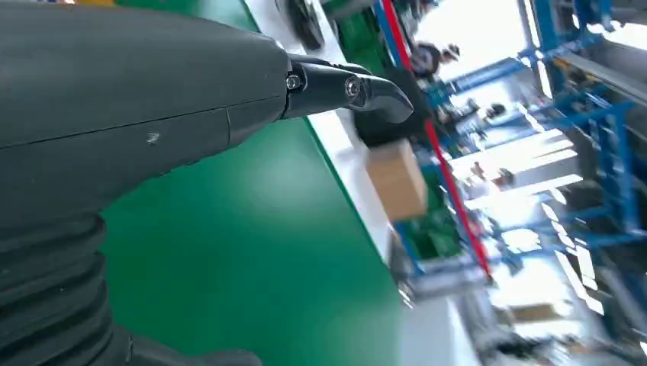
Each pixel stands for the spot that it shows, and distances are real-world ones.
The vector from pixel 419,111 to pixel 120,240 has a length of 87 cm.
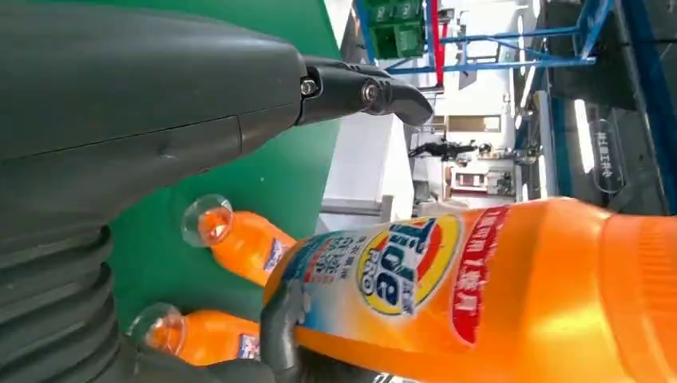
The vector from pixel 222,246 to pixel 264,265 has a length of 6 cm.
